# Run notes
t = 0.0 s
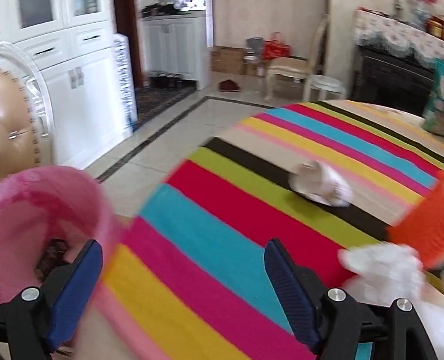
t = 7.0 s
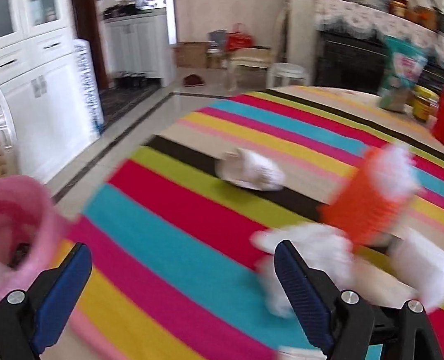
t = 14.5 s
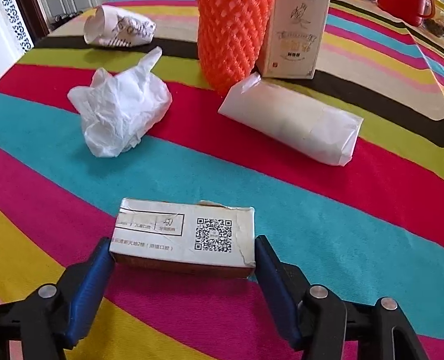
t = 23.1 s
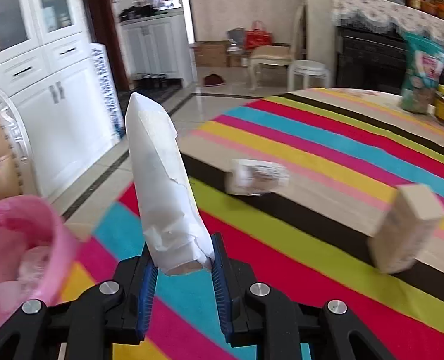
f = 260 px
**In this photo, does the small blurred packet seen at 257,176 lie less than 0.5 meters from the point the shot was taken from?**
yes

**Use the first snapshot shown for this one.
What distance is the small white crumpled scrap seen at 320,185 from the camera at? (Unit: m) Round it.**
0.31 meters

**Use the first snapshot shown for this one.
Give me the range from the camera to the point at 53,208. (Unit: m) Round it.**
0.35 meters

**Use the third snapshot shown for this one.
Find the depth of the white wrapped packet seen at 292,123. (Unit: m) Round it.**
0.16 meters

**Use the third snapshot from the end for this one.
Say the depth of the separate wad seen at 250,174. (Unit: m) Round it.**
0.34 meters

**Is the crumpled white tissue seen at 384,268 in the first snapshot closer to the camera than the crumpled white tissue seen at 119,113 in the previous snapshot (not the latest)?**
no

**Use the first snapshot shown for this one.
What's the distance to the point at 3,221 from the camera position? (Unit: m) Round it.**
0.28 meters

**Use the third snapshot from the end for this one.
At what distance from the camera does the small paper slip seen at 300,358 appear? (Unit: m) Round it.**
0.17 meters

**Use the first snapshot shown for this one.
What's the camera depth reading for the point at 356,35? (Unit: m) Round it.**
1.76 meters

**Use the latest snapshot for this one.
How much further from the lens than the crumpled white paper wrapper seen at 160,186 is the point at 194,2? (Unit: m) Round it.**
3.34 meters

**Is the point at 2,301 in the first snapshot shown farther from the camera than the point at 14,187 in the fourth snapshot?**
no

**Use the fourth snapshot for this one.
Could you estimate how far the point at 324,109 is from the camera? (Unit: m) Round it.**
0.60 meters

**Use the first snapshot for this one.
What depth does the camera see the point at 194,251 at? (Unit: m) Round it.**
0.27 meters

